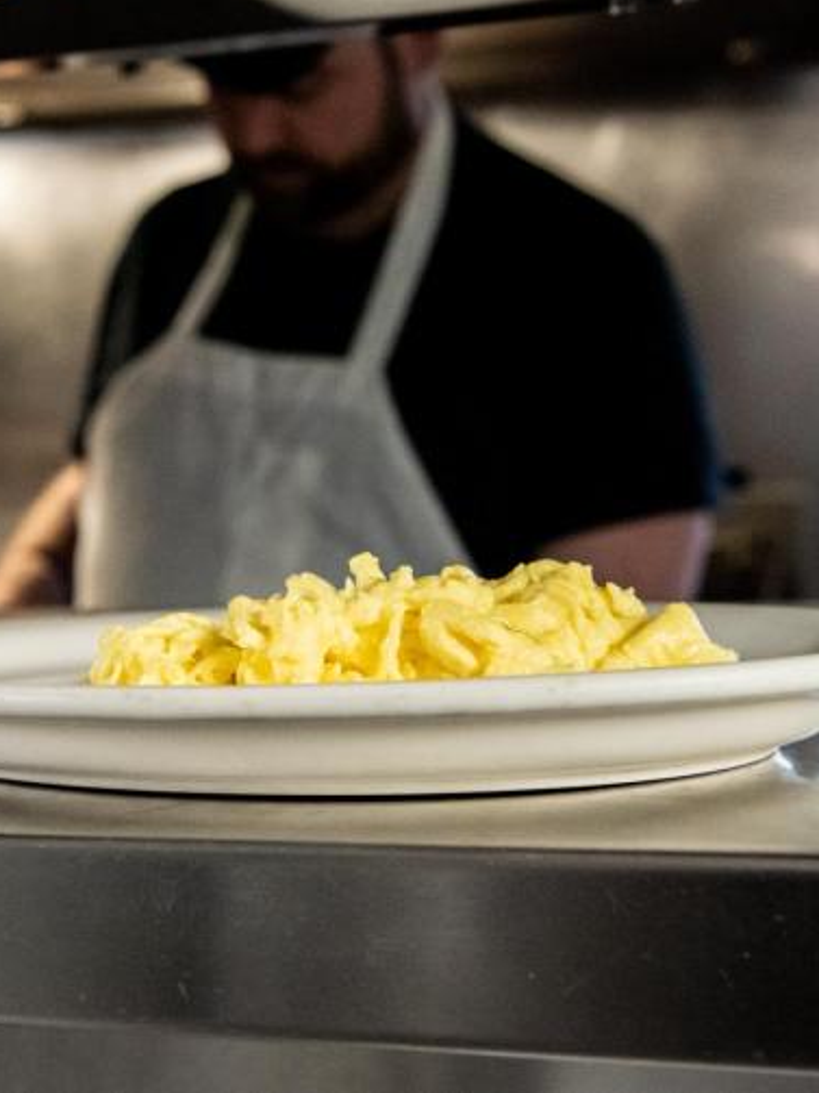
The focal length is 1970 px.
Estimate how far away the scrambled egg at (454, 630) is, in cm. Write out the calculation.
Opposite edges: (90, 671), (733, 650)
True size ≈ 22.6 cm
Apparent size = √((733 - 90)² + (671 - 650)²) = 643 px
Depth = focal length · true size / apparent size = 1970 · 22.6 / 643 = 69.2 cm
